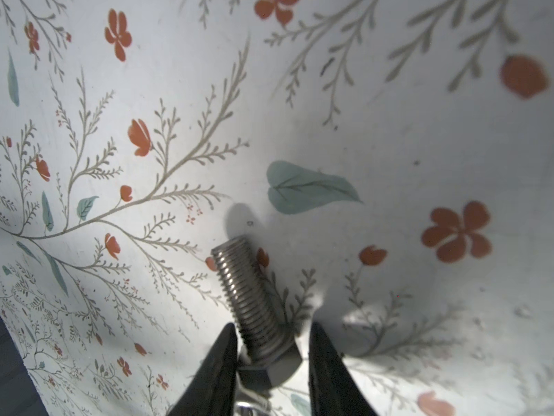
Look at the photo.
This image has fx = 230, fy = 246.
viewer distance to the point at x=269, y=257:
0.10 meters
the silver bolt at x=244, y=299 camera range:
0.09 meters
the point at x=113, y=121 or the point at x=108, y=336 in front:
the point at x=113, y=121
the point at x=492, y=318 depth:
0.07 meters
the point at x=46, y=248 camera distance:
0.19 meters
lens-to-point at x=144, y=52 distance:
0.09 meters
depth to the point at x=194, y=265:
0.12 meters
